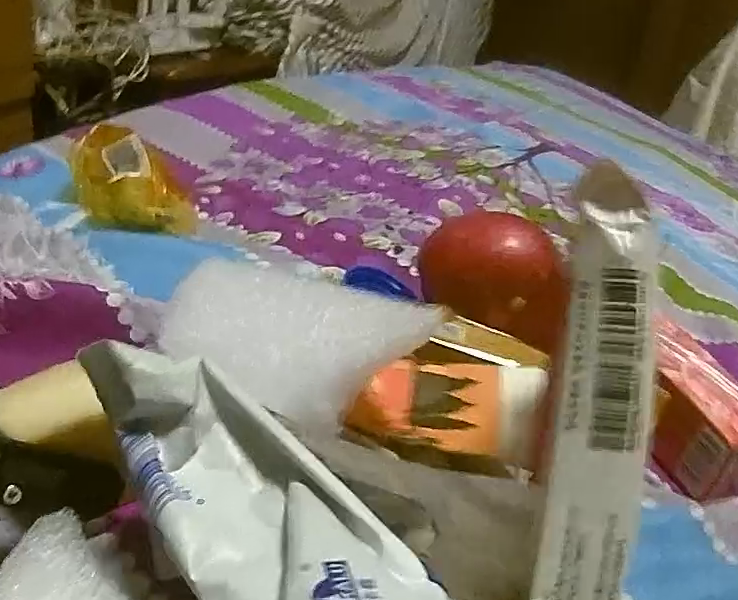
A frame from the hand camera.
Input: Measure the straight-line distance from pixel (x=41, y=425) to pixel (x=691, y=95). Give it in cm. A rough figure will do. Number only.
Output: 178
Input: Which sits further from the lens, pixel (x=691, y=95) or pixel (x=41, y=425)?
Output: pixel (x=691, y=95)
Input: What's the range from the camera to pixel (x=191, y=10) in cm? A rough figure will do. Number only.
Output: 132
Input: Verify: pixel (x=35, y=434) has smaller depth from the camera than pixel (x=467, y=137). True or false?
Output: True
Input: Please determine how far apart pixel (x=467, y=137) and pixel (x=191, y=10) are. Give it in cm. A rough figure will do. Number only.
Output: 104
